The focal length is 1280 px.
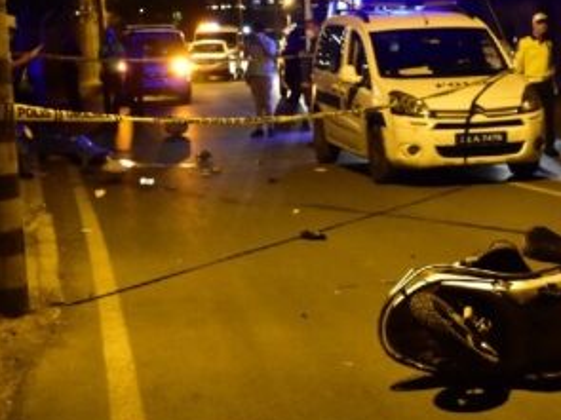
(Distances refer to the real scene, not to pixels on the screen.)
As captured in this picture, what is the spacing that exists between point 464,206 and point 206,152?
240 inches

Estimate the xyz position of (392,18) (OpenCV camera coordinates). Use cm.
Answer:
(141, -241, 1610)

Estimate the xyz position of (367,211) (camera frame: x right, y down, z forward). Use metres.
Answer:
(0.88, 0.02, 12.81)

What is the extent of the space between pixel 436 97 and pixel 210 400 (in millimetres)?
8442

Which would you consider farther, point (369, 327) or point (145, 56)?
point (145, 56)

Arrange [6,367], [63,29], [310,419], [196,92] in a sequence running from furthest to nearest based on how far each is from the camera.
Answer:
[196,92] → [63,29] → [6,367] → [310,419]

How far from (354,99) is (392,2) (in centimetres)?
627

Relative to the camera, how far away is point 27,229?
12.3m

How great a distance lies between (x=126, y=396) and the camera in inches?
257

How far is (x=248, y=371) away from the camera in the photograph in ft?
22.7

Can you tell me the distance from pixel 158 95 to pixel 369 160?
18907mm

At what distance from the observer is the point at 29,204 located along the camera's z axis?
14.4m

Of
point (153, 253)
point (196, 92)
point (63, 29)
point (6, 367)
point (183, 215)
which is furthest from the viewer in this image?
point (196, 92)

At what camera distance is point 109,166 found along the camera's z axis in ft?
58.1

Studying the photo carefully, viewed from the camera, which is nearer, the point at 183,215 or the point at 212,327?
the point at 212,327

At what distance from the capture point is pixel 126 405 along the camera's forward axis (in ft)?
20.9

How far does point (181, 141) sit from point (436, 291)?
16371mm

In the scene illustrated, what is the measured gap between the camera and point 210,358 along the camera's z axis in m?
7.25

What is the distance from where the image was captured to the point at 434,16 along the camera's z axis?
16.2m

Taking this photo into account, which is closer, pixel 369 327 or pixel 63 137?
pixel 369 327

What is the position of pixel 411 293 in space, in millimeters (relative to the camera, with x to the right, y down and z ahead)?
(656, 418, 6369)

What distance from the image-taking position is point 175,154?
1990cm

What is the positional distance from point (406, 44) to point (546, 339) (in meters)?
9.81
